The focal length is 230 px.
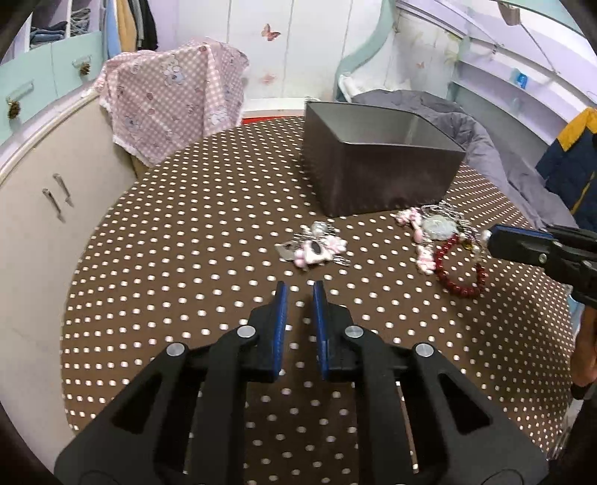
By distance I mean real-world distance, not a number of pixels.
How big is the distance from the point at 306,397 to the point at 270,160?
22.0 centimetres

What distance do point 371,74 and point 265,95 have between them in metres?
0.814

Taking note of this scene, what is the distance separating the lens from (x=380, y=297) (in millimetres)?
141

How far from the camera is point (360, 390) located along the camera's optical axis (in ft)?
0.180

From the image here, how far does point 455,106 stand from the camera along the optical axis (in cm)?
122.4

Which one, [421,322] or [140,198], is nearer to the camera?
[421,322]

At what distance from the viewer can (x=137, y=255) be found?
0.476 feet

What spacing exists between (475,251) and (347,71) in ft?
5.436

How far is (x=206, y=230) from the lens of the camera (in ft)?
0.550

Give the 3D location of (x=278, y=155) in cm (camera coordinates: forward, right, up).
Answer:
(24.9, -2.3, 8.5)

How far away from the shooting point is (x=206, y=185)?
0.204m

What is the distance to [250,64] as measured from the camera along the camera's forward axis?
1.215m

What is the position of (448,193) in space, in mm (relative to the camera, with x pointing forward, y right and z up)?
(235, 181, 45)

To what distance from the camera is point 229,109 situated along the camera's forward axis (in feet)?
3.187

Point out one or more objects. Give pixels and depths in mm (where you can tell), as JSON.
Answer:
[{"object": "round brown polka-dot table", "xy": [187, 261], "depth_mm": 147}, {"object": "red bead bracelet", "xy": [461, 267]}, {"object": "beige cabinet", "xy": [45, 209]}, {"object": "grey metal box", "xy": [381, 175], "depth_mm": 167}, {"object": "pink checked cloth", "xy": [175, 101], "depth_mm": 688}]

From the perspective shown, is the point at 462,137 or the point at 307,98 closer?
the point at 462,137

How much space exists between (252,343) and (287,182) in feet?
0.544

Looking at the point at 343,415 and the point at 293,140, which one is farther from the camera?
the point at 293,140
